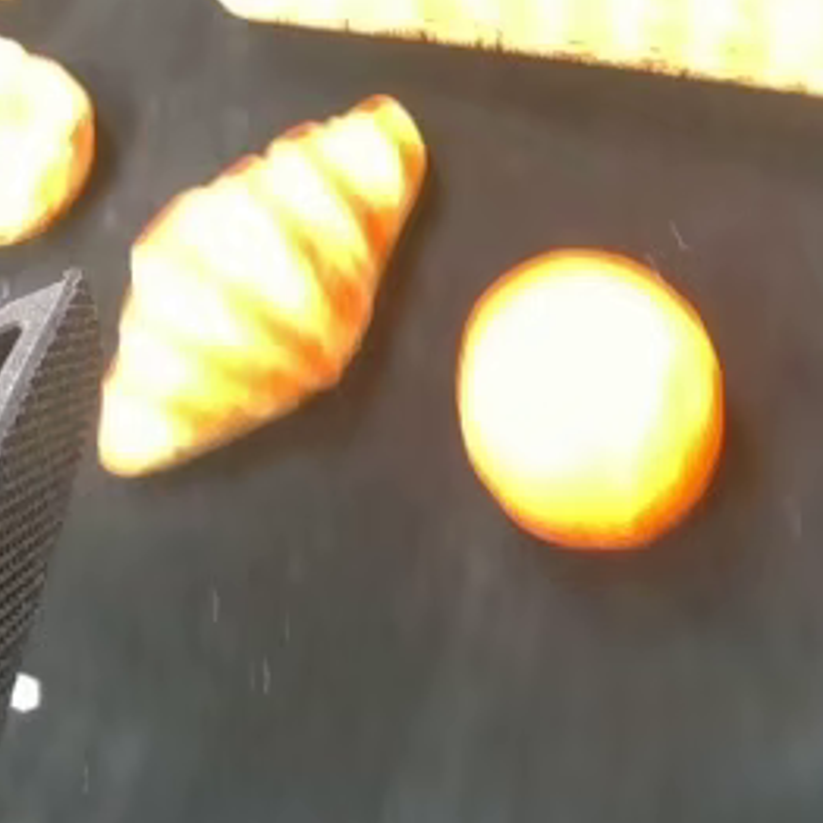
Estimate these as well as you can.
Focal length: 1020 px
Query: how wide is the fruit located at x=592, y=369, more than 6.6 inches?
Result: No.
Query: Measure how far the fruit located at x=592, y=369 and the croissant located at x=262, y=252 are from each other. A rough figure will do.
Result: 5 inches.
